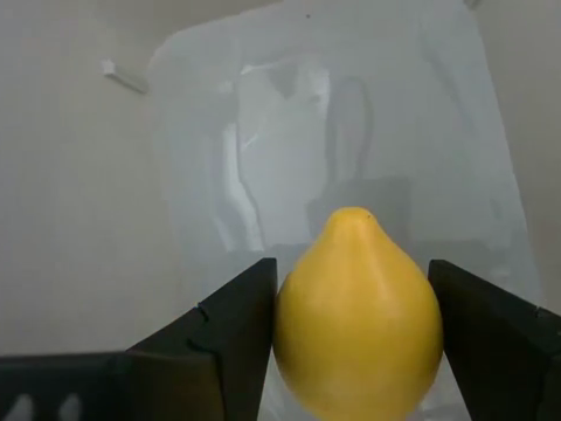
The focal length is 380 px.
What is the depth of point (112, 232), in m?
0.102
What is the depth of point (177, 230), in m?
0.125
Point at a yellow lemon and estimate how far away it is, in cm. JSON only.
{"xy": [355, 339], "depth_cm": 7.9}
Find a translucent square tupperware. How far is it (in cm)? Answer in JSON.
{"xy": [333, 139], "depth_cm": 11.9}
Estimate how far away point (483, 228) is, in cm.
11.6
